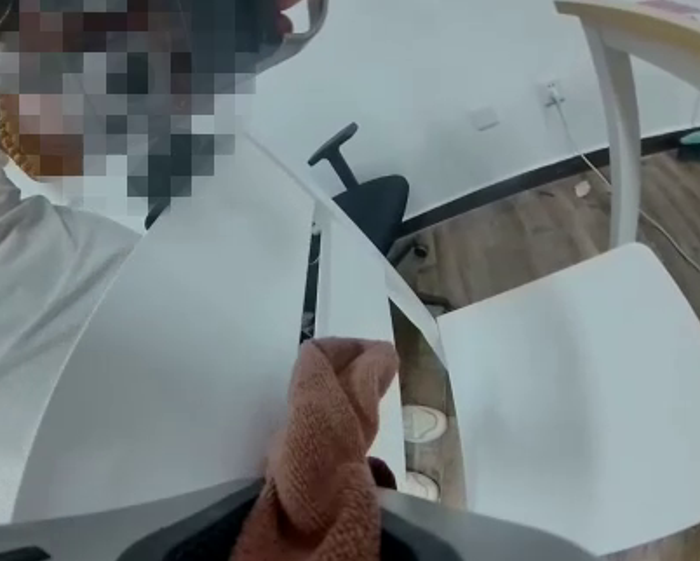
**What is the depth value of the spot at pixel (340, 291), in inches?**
Depth: 9.2 inches.

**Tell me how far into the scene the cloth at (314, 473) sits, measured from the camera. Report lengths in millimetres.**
Roughly 70 millimetres.

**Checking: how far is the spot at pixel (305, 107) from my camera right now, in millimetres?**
Looks like 967 millimetres.

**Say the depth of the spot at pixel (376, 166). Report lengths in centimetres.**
Looks like 113.1 centimetres.

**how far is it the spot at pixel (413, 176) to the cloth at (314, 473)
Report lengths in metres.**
It's about 1.232 metres.

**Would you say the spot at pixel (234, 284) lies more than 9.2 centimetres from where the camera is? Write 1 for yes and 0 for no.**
1

